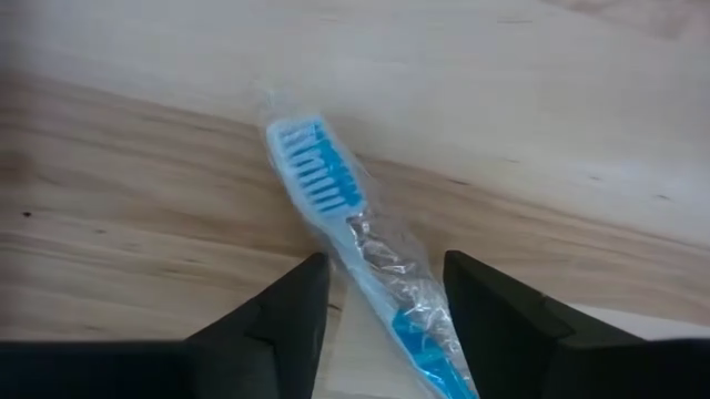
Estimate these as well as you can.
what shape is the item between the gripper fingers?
long and thin
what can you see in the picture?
a blue toothbrush in a clear plastic wrapper and two black gripper fingers.
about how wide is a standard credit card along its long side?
about 8.5 cm
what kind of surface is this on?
a light wooden surface
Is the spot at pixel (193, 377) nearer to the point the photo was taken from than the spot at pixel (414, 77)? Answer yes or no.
yes
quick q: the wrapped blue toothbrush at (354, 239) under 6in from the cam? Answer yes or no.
yes
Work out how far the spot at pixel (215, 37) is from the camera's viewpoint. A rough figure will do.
roughly 4in
